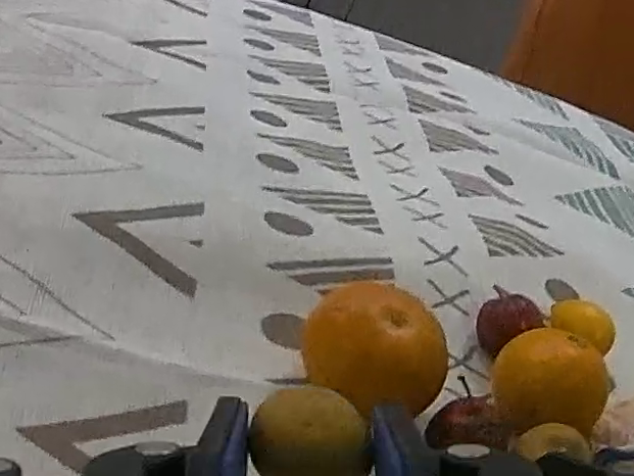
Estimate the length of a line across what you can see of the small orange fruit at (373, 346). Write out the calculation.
Real size ≈ 4.2 cm
Endpoints: (314, 308), (440, 388)
Size in pixels = √((440 - 314)² + (388 - 308)²) = 149 px
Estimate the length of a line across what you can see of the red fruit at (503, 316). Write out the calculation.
Real size ≈ 2.3 cm
Endpoints: (476, 334), (531, 300)
Size in pixels = √((531 - 476)² + (334 - 300)²) = 65 px
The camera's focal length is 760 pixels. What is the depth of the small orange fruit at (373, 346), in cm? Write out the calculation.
Distance = focal length · real size / size in pixels = 760 · 4.2 / 149 = 21.4 cm
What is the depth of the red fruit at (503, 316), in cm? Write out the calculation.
Distance = focal length · real size / size in pixels = 760 · 2.3 / 65 = 26.9 cm
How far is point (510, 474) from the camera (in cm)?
9.7
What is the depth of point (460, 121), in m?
0.44
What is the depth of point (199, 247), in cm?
25.1
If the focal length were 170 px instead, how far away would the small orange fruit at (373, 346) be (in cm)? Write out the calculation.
Distance = focal length · real size / size in pixels = 170 · 4.2 / 149 = 4.8 cm
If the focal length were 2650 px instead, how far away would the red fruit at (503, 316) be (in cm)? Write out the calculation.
Distance = focal length · real size / size in pixels = 2650 · 2.3 / 65 = 93.8 cm
